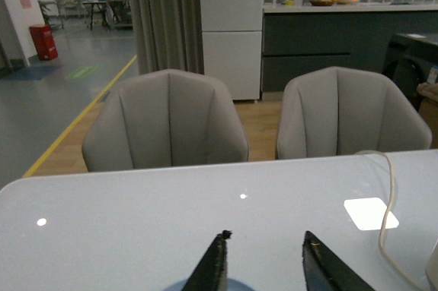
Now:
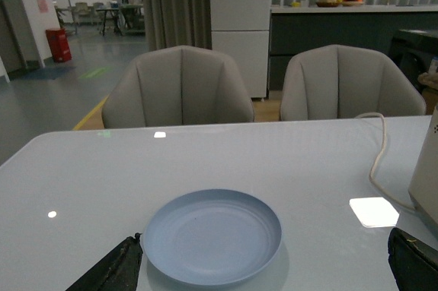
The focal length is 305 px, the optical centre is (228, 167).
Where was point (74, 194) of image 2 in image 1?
[45, 273]
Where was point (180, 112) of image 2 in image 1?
[169, 145]
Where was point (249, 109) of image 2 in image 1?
[243, 143]
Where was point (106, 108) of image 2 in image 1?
[86, 143]
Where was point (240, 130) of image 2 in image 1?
[233, 173]
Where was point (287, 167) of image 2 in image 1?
[286, 229]
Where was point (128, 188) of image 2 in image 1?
[108, 262]
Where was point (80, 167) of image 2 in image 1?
[54, 230]
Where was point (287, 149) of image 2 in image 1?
[286, 201]
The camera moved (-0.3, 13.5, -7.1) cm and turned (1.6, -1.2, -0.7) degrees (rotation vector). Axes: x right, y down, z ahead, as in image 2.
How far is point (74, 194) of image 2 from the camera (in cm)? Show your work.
Same point in image 1: (45, 273)
Lens distortion: small
Without the rotation = (45, 273) rotated by (-1.6, 1.2, 0.7) degrees = (50, 279)
Parallax in y = 279 - 194 = 85 px
Pixels from centre = 279 - 167 = 112 px
Depth = (focal length × move down - pixels from centre × move ahead) / parallax = (305 × 13.5 - 112 × (-7.1)) / 85 = (4117.5 - (-795.2)) / 85 = 4912.7 / 85 = 57.8 cm
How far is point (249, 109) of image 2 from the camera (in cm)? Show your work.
Same point in image 1: (243, 143)
Lens distortion: small
Without the rotation = (243, 143) rotated by (-1.6, 1.2, 0.7) degrees = (250, 152)
Parallax in y = 152 - 109 = 43 px
Pixels from centre = 152 - 167 = -15 px
Depth = (focal length × move down - pixels from centre × move ahead) / parallax = (305 × 13.5 - (-15) × (-7.1)) / 43 = (4117.5 - 106.5) / 43 = 4011 / 43 = 93.3 cm
